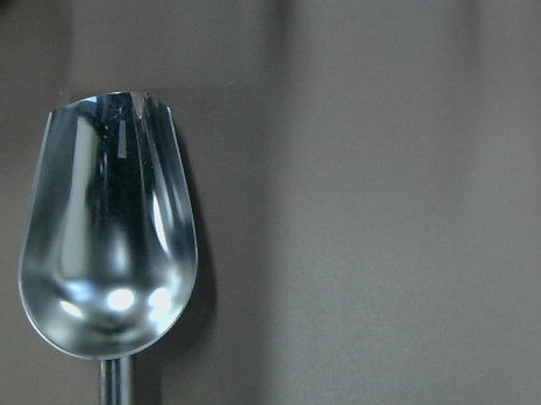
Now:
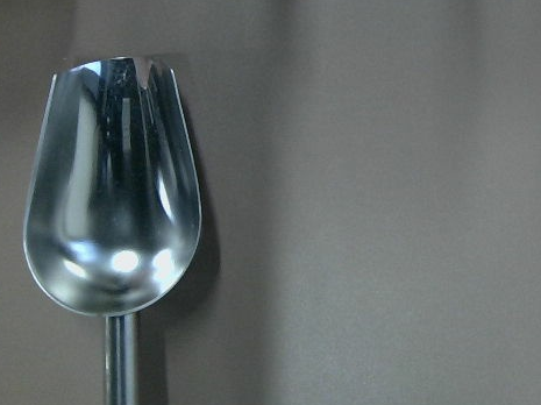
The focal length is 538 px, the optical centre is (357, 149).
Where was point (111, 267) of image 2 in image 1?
[106, 305]
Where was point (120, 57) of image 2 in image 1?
[116, 92]
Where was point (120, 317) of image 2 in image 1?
[115, 360]
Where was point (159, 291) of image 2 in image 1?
[157, 332]
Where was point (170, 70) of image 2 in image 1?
[166, 107]
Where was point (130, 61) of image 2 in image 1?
[127, 95]
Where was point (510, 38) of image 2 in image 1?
[508, 71]
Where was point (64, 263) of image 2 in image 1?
[60, 303]
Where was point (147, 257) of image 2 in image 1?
[143, 295]
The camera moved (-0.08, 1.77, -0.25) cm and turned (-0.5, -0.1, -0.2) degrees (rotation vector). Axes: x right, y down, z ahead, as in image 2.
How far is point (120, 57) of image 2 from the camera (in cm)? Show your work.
In image 1: (116, 92)
Lens distortion: small
With the camera's turn undone = (116, 92) rotated by (0.5, 0.1, 0.2) degrees = (117, 86)
Shift in y = 86 - 57 = 29 px
Pixels from centre = 86 - 149 = -63 px
Depth = (focal length × move down - pixels from centre × move ahead) / shift = (538 × 1.77 - (-63) × (-0.25)) / 29 = (952.26 - 15.75) / 29 = 936.51 / 29 = 32.3 cm
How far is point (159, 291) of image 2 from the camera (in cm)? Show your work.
In image 1: (157, 332)
Lens distortion: small
With the camera's turn undone = (157, 332) rotated by (0.5, 0.1, 0.2) degrees = (158, 326)
Shift in y = 326 - 291 = 35 px
Pixels from centre = 326 - 149 = 177 px
Depth = (focal length × move down - pixels from centre × move ahead) / shift = (538 × 1.77 - 177 × (-0.25)) / 35 = (952.26 - (-44.25)) / 35 = 996.51 / 35 = 28.5 cm
